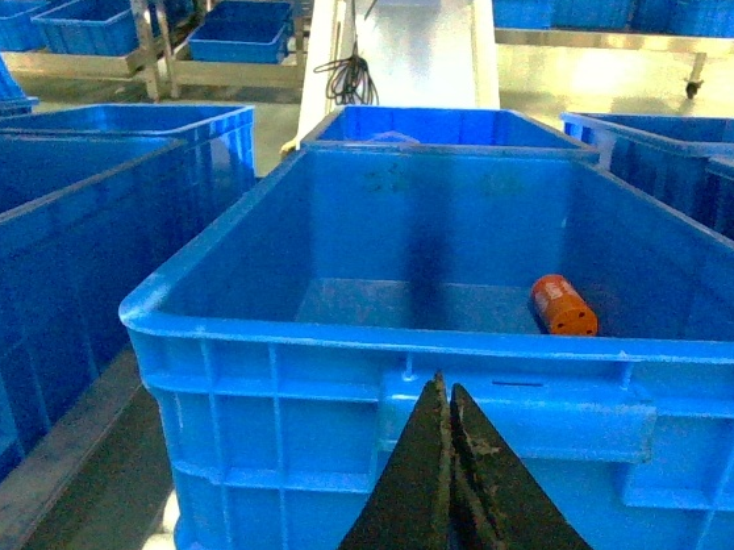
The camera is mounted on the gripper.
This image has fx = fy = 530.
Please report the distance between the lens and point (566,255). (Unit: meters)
0.593 m
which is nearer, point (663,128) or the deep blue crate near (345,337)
The deep blue crate near (345,337)
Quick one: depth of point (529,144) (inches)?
33.7 in
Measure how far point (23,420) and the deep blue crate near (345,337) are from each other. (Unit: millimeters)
274 mm
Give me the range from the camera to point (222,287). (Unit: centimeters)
31.1 cm
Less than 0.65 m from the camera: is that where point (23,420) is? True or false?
True
